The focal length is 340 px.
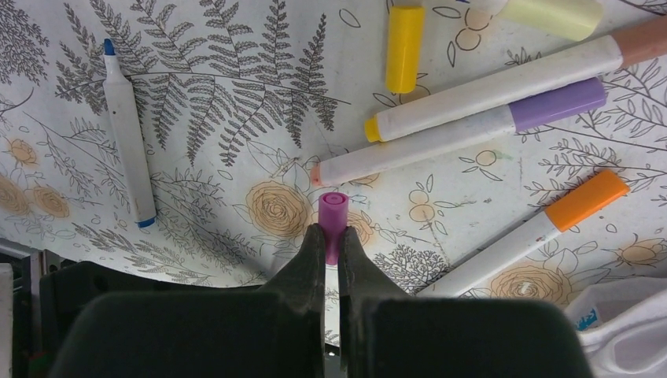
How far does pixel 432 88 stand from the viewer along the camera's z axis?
14.2cm

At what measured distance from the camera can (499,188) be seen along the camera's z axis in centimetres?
16.0

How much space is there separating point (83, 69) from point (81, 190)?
0.091 m

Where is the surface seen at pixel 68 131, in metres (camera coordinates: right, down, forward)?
(-0.158, -0.036, 0.200)

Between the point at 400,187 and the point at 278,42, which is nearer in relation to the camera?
the point at 278,42

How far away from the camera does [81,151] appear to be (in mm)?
206

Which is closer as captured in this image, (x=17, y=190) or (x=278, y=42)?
(x=278, y=42)

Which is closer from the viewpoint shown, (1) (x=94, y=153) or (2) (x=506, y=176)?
(2) (x=506, y=176)

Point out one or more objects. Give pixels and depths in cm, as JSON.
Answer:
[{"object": "yellow cap", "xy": [404, 49], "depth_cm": 12.8}, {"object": "short purple cap", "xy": [333, 206], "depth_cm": 13.4}, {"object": "blue-tipped pen", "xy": [126, 134], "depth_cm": 18.0}, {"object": "orange cap", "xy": [586, 201], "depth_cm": 14.5}]

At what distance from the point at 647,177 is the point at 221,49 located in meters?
0.192

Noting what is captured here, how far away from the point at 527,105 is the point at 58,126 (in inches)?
9.74

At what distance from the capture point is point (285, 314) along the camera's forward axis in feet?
0.132

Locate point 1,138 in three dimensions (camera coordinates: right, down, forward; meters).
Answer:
(-0.214, -0.035, 0.216)

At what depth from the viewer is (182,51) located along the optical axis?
0.516 feet

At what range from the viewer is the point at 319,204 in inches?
5.42

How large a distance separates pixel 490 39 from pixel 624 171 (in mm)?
82

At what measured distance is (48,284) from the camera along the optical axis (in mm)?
136

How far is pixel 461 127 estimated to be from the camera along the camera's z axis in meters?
0.140
